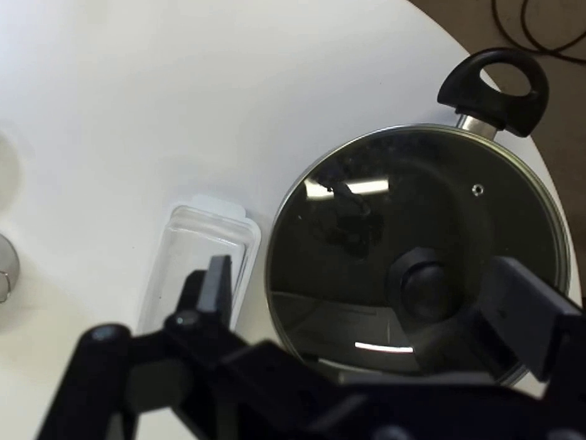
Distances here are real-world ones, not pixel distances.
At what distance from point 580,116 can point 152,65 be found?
116.8cm

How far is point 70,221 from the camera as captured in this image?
0.491 m

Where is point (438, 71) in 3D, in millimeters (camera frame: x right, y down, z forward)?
(146, -151, 476)

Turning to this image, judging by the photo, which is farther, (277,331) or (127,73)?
(127,73)

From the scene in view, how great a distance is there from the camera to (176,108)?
478 mm

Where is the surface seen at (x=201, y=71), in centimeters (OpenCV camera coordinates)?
(-9.4, -15.3, 47.3)

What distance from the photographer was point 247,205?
494 millimetres

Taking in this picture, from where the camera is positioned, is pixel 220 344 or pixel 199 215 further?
pixel 199 215

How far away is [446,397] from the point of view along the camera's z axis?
9.5 cm

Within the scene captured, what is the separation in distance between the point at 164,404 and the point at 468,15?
4.290 ft

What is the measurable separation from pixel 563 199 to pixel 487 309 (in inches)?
50.29

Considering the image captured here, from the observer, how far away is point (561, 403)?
8.5 cm

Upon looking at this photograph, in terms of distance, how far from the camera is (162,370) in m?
0.109

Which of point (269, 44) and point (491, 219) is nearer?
point (491, 219)

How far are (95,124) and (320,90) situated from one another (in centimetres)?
23.9

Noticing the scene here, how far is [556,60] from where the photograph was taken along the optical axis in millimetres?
1208

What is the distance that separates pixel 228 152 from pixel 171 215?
0.090 m

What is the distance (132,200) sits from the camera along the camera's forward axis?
1.609 ft

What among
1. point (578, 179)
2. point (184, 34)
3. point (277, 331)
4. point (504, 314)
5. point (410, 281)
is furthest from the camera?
point (578, 179)

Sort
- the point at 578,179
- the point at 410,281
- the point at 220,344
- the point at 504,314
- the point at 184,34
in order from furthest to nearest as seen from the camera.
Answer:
the point at 578,179, the point at 184,34, the point at 410,281, the point at 504,314, the point at 220,344

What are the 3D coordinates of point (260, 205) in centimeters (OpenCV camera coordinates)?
(-3.5, -1.5, 49.4)

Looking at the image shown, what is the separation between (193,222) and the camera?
1.587 feet

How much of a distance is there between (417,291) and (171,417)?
1.105 ft
